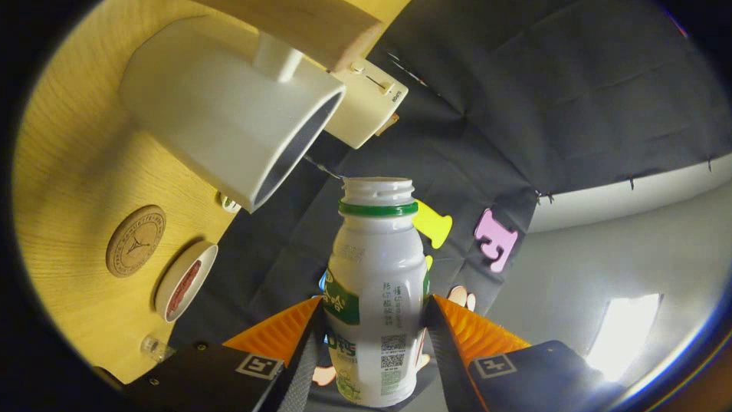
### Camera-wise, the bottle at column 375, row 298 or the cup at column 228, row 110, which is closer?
The cup

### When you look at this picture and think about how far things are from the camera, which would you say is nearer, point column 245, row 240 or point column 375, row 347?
Point column 375, row 347

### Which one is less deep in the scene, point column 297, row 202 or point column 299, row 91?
Point column 299, row 91

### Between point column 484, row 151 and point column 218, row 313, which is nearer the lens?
Point column 218, row 313

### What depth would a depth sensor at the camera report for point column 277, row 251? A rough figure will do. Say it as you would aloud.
Seventy-five centimetres

